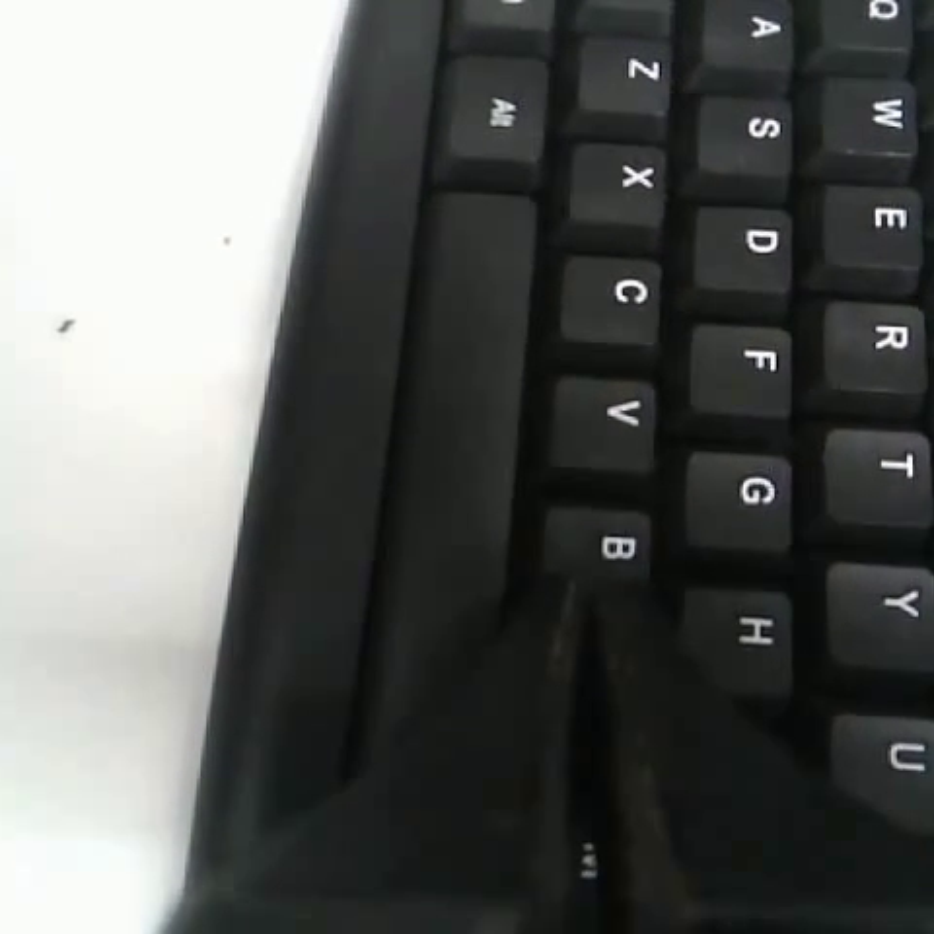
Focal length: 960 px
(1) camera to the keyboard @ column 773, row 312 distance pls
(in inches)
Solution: Around 5.5 in.
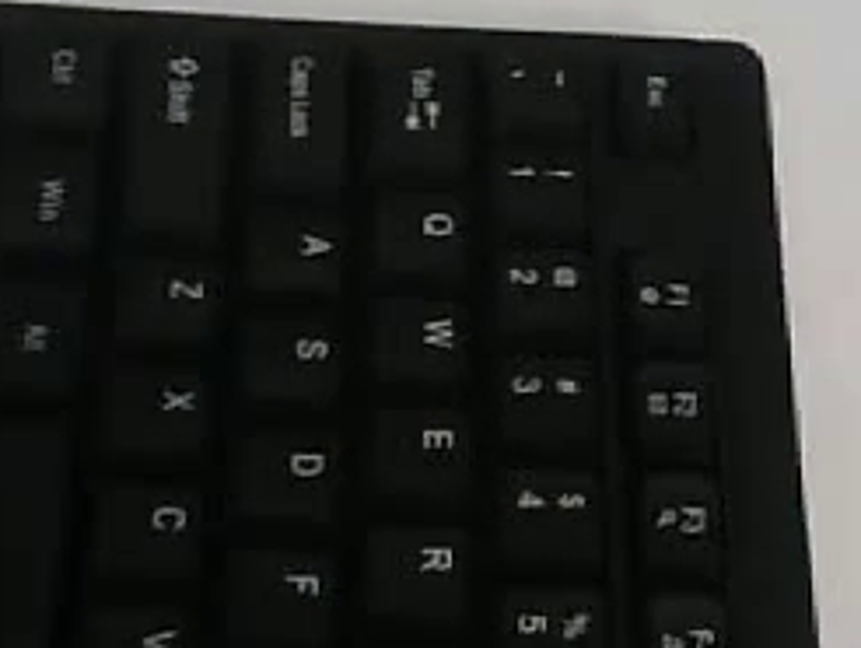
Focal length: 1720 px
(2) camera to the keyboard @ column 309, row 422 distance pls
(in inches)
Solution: Around 9.9 in.
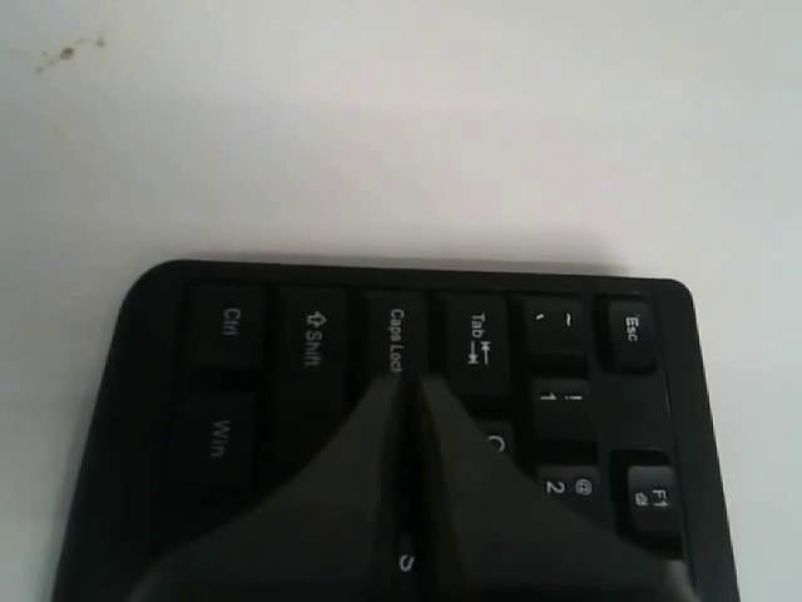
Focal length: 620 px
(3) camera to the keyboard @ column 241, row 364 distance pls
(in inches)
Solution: Around 5.3 in.
